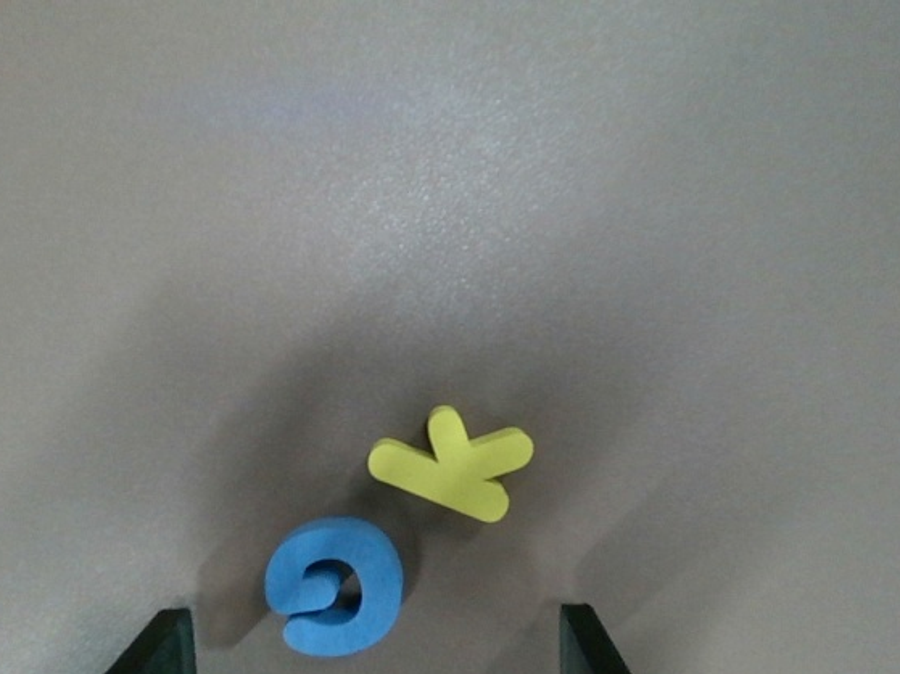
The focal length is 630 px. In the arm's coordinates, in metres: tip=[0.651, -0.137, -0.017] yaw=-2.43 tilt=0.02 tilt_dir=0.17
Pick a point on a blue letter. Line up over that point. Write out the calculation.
Blue letter: pixel (332, 586)
Spot straight below the gripper: (377, 615)
Offset right in the picture ~ -0.008 m
Offset up in the picture ~ 0.016 m
Picture right, in the arm's axes = (cos(yaw), sin(yaw)) = (cos(-2.43), sin(-2.43)) = (-0.757, -0.653)
Picture up, in the arm's axes = (-sin(yaw), cos(yaw)) = (0.653, -0.757)
Move = offset right * picture right + offset up * picture up = -0.008 * (-0.757, -0.653) + 0.016 * (0.653, -0.757) = (0.017, -0.007) m
New position = tip + move = (0.651, -0.137) + (0.017, -0.007) = (0.668, -0.144) m
Distance to move = sqrt(0.017**2 + (-0.007)**2) = 0.018 m
Lined up already (within 0.02 m)? 0.018 < 0.02, so yes
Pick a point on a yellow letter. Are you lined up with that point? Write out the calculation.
Yellow letter: pixel (454, 460)
Spot straight below the gripper: (377, 615)
Offset right in the picture ~ 0.019 m
Offset up in the picture ~ 0.045 m
Picture right, in the arm's axes = (cos(yaw), sin(yaw)) = (cos(-2.43), sin(-2.43)) = (-0.757, -0.653)
Picture up, in the arm's axes = (-sin(yaw), cos(yaw)) = (0.653, -0.757)
Move = offset right * picture right + offset up * picture up = 0.019 * (-0.757, -0.653) + 0.045 * (0.653, -0.757) = (0.015, -0.046) m
New position = tip + move = (0.651, -0.137) + (0.015, -0.046) = (0.666, -0.183) m
Distance to move = sqrt(0.015**2 + (-0.046)**2) = 0.048 m
Lined up (within 0.02 m)? 0.048 >= 0.02, so no
